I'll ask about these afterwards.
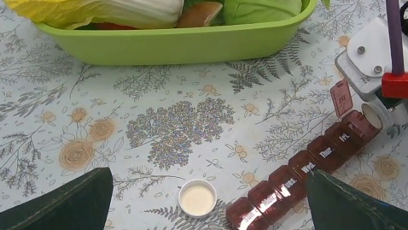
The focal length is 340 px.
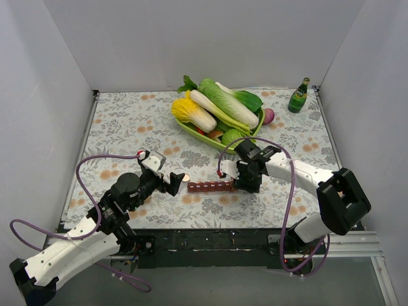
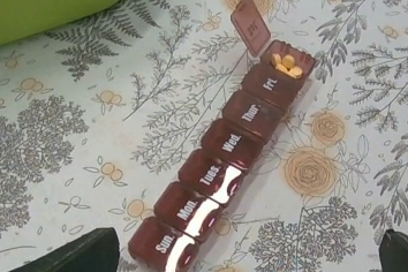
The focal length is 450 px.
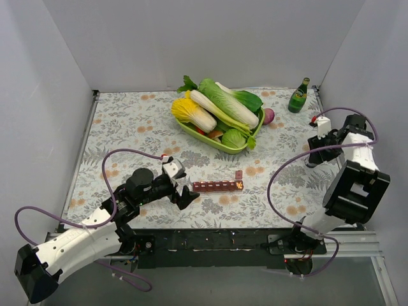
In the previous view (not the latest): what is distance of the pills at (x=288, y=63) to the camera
14.0 inches

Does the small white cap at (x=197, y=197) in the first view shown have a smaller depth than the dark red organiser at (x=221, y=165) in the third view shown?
Nope

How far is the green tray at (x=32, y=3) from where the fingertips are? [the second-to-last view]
10.5 inches

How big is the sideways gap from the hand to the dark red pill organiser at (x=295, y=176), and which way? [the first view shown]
3.4 inches to the right

